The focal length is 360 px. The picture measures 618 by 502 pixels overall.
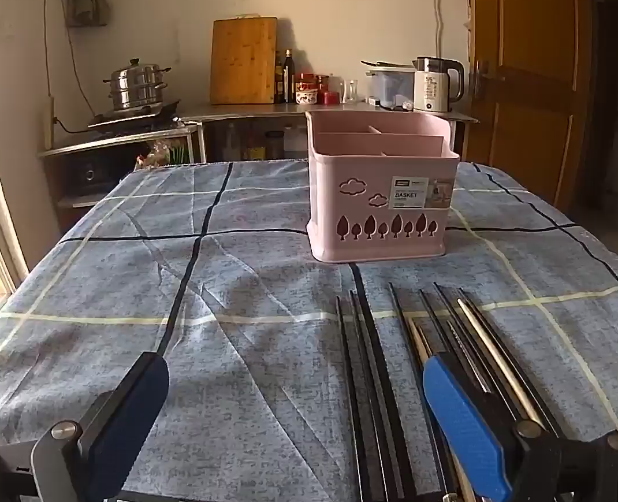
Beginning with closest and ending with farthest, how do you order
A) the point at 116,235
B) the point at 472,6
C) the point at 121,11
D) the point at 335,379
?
the point at 335,379 → the point at 116,235 → the point at 472,6 → the point at 121,11

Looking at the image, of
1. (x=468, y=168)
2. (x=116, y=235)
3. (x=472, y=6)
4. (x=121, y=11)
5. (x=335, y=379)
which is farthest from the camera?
(x=121, y=11)

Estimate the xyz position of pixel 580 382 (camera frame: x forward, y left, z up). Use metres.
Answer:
(0.201, -0.211, -0.099)

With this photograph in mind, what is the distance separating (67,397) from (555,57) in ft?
6.58

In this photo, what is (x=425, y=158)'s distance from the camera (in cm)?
31.8

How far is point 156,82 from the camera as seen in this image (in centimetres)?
130.8

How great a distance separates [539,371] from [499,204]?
349 millimetres

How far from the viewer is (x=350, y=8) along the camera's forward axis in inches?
56.44

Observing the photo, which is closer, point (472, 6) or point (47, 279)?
point (47, 279)

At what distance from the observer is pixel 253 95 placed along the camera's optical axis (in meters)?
1.54

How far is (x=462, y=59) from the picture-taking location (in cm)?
156.4

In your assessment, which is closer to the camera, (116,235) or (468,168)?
(116,235)

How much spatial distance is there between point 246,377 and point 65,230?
160.2cm

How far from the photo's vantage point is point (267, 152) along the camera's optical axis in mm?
1639

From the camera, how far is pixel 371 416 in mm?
200

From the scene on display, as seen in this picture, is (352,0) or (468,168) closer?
(468,168)

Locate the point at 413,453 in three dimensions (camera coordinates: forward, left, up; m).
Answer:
(0.175, -0.061, -0.116)

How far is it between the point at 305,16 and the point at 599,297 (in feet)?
5.53

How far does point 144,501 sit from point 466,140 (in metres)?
1.64

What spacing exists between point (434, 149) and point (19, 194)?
4.866 feet

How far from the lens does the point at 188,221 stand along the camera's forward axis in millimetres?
436

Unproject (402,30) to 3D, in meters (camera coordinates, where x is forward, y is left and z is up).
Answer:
(1.489, -0.477, 1.105)

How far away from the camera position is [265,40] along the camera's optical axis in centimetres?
144.4
